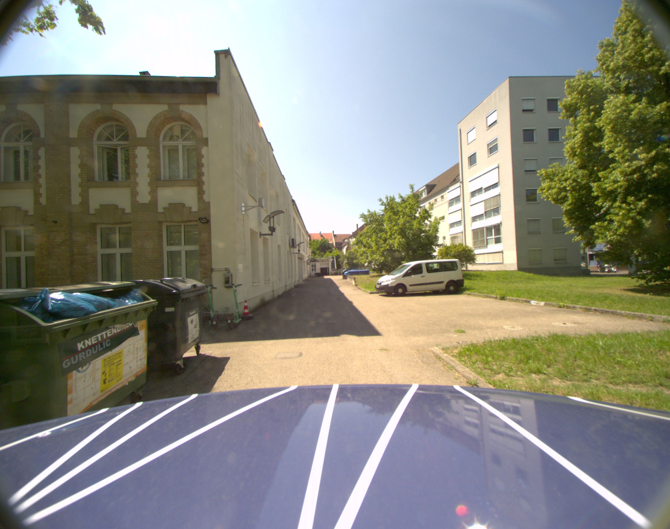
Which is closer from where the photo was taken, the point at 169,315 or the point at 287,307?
the point at 169,315

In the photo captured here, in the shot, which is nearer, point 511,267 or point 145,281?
point 145,281

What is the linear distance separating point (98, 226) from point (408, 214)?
19.4m

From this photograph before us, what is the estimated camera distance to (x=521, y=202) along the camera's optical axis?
23.6 metres

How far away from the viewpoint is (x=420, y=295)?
13946mm

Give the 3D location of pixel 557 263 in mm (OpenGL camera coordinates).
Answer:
(22334, 413, -23711)

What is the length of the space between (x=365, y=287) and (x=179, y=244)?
12.9 meters

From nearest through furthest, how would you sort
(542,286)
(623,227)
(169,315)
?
(169,315) < (623,227) < (542,286)

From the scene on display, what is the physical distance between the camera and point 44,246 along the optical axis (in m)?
7.45

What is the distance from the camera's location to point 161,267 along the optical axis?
25.8 ft

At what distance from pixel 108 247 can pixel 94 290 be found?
1.56 meters

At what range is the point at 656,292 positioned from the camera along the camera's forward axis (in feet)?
34.4

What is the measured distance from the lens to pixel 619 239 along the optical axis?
9.40 metres

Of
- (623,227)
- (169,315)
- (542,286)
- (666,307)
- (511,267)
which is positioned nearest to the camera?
(169,315)

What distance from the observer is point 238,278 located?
26.0 ft

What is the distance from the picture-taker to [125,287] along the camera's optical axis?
826 centimetres

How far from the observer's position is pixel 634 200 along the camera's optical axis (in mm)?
9081

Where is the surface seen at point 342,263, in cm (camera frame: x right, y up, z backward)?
(178, 125, -7065)

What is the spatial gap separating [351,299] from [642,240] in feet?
38.4

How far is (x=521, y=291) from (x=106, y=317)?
52.5ft

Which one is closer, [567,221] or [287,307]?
[287,307]

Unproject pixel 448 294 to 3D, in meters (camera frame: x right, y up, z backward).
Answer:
(6.14, -1.49, -12.85)

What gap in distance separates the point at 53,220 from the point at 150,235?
2.89 m
